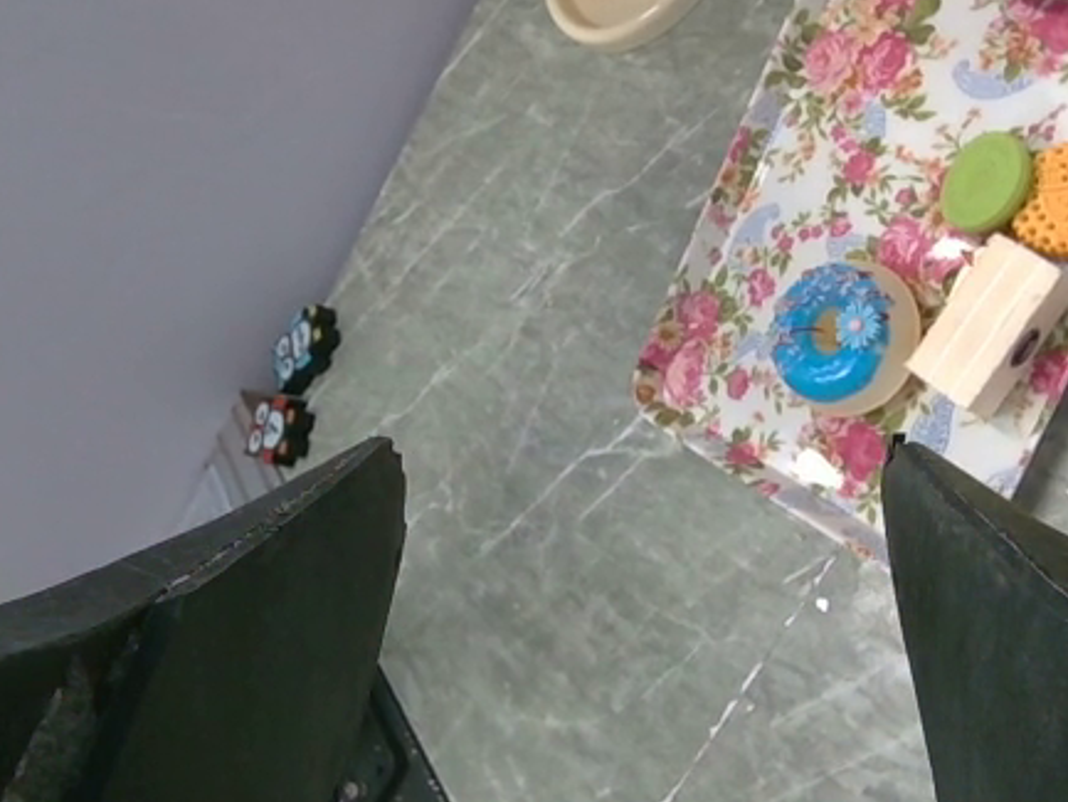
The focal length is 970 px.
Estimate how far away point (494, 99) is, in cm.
69.7
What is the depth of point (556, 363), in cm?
58.9
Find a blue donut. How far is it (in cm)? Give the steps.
Pixel: (825, 376)
Endpoints: (827, 402), (836, 261)
Size in pixels = √((836 - 827)² + (402 - 261)²) = 141 px
Real size ≈ 6.1 cm
Distance = focal length · real size / size in pixels = 970 · 6.1 / 141 = 42.0 cm
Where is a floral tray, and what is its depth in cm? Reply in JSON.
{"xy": [908, 55], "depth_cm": 46.5}
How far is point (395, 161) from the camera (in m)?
0.816
